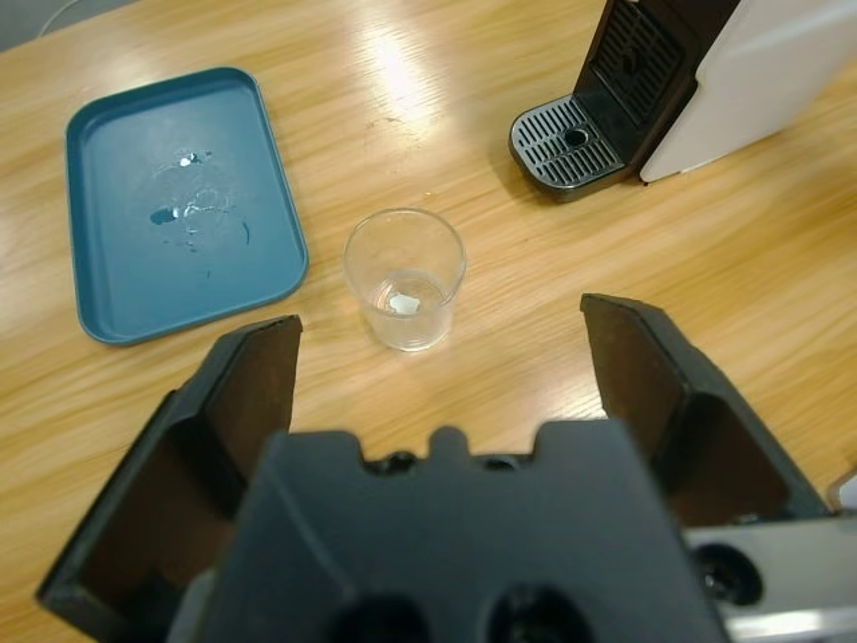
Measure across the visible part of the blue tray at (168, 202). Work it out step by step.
True size ≈ 17.2 cm
Edge pixels: (72, 234), (283, 171)
Apparent size = √((283 - 72)² + (234 - 171)²) = 220 px
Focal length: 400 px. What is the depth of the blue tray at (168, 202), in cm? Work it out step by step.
Distance from the camera = focal length · true size / apparent size = 400 · 17.2 / 220 = 31.3 cm
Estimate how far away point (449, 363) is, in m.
0.299
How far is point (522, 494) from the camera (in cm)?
4.9
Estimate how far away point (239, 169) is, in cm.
33.8
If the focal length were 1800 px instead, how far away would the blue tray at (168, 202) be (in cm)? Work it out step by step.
Distance from the camera = focal length · true size / apparent size = 1800 · 17.2 / 220 = 140.7 cm
